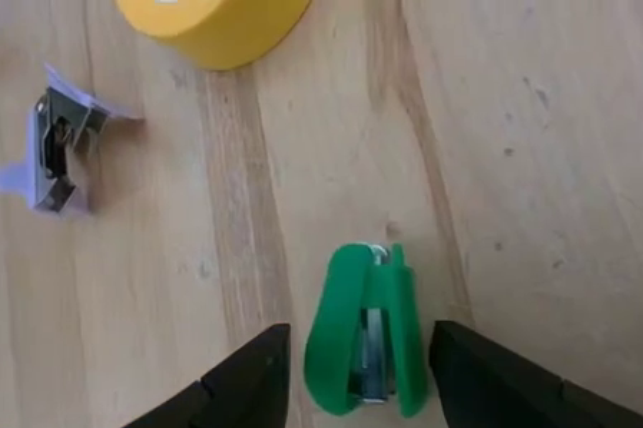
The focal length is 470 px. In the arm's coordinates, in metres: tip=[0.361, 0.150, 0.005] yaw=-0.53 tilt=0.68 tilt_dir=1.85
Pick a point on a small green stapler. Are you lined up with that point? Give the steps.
Small green stapler: at (367, 332)
Spot straight below the gripper: (361, 339)
Gap right in the image ≈ 0.005 m
Gap up in the image ≈ 0.002 m
Image right, in the arm's axes = (cos(yaw), sin(yaw)) = (cos(-0.53), sin(-0.53)) = (0.863, -0.506)
Image up, in the arm's axes = (-sin(yaw), cos(yaw)) = (0.506, 0.863)
Move = gap right * image right + gap up * image up = 0.005 * (0.863, -0.506) + 0.002 * (0.506, 0.863) = (0.005, -0.001) m
Goal = tip + move = (0.361, 0.150) + (0.005, -0.001) = (0.366, 0.149) m
Length of the move = sqrt(0.005^2 + (-0.001)^2) = 0.005 m
Lined up (within 0.02 m)? 0.005 < 0.02, so yes
